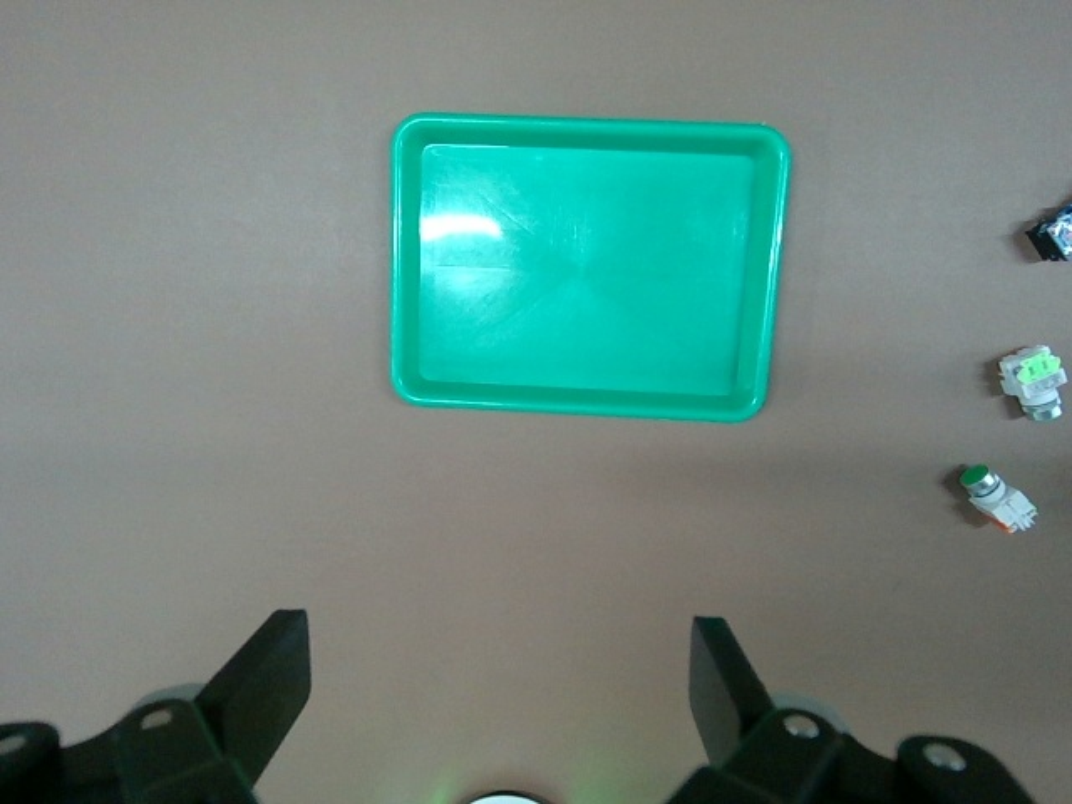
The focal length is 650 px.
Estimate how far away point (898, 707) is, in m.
0.66
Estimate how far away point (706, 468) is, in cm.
61.9
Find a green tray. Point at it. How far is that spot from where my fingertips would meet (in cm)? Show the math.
Where the fingertips would meet: pixel (500, 654), depth ≈ 16.4 cm
Green tray: pixel (587, 263), depth ≈ 58.7 cm
Ahead = object depth − fingertip depth = 58.7 − 16.4 = 42.3 cm
Right of the fingertips ≈ 5.2 cm
Down from the fingertips ≈ -19.3 cm
Straight-line distance = √(ahead² + right² + down²) = √(42.3² + 5.2² + (-19.3)²) = 46.8 cm
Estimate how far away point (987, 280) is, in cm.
57.6
